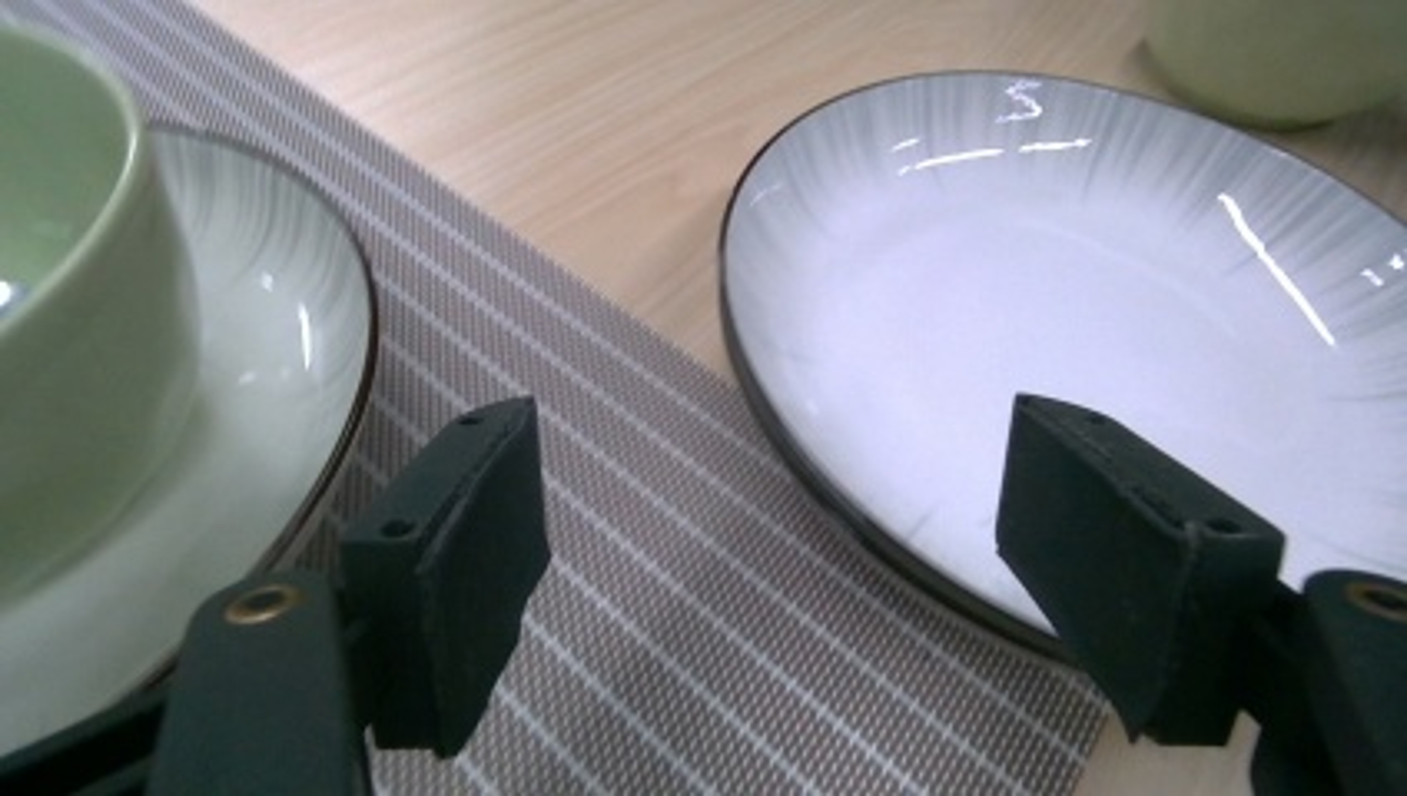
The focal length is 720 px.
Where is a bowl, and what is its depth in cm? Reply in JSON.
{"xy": [101, 359], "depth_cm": 11.4}
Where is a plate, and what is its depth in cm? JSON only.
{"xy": [227, 505], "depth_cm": 14.9}
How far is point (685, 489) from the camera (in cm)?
17.0
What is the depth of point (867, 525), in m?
0.125
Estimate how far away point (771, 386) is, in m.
0.146
